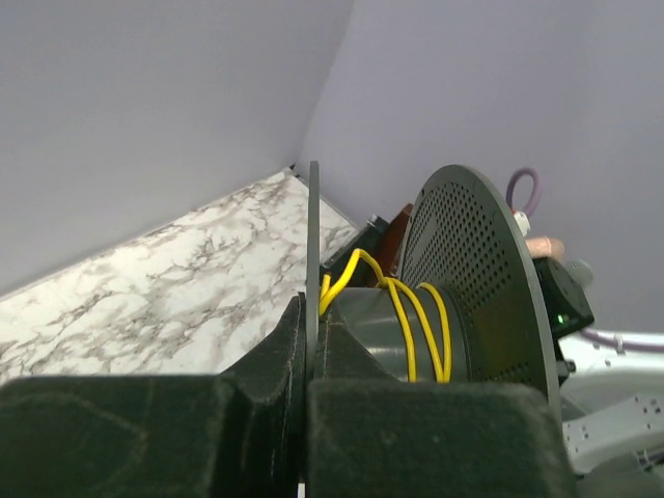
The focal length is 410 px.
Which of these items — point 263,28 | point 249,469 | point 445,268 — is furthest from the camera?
point 263,28

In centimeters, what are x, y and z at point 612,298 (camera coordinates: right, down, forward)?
(53.0, 8.5, 76.7)

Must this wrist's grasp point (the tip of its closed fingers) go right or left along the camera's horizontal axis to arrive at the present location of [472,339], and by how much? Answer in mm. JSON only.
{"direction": "right", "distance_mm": 60}

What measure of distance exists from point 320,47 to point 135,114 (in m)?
0.41

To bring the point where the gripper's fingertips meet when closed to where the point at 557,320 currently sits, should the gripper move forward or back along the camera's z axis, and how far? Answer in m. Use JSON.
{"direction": "forward", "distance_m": 0.196}

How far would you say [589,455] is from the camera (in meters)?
0.55

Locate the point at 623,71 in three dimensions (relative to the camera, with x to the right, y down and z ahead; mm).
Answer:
(436, -276, 608)

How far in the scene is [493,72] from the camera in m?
0.71

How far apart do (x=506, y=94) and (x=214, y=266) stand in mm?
624

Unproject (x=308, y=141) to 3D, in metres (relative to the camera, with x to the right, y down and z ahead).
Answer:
(-0.067, -0.288, 1.041)

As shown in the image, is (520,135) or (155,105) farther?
(520,135)

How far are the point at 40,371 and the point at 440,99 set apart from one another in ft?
2.66

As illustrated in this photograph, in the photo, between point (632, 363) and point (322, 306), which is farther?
point (632, 363)

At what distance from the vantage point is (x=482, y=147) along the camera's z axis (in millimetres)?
785

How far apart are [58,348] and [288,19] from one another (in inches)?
25.27

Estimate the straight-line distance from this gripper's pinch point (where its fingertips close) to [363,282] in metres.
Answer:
0.63

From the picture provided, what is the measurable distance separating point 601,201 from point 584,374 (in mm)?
436

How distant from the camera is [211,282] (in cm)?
75.7

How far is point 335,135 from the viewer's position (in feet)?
3.22

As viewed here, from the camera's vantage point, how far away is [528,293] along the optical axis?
4.78 inches

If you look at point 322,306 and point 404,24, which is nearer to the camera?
point 322,306

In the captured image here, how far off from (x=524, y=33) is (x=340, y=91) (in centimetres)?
39.3

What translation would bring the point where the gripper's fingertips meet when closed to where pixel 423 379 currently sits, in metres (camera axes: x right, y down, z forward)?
(0.042, 0.031, 0.012)

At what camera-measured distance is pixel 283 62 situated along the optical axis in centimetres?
76.2

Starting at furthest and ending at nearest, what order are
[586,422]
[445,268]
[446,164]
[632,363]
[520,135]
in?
[446,164], [520,135], [586,422], [632,363], [445,268]

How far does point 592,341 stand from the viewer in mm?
408

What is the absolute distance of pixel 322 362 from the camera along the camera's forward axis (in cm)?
8.6
